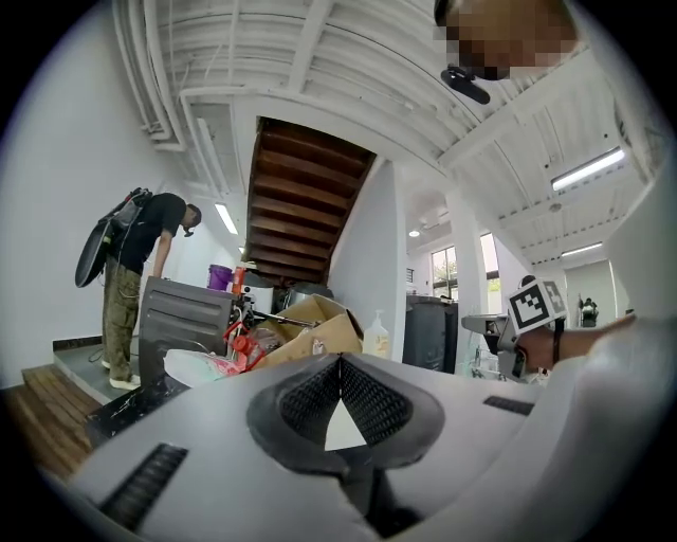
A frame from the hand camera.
Out of pixel x=369, y=152 and pixel x=217, y=367, closest to the camera is pixel x=217, y=367.
With pixel x=365, y=124 set to zero depth, pixel x=474, y=227 sits at 10.8 inches.
The 3D distance between pixel x=217, y=367 and pixel x=369, y=152 comes to 85.9 inches.
The z-distance from the camera to pixel x=471, y=255 is 53.3 inches.
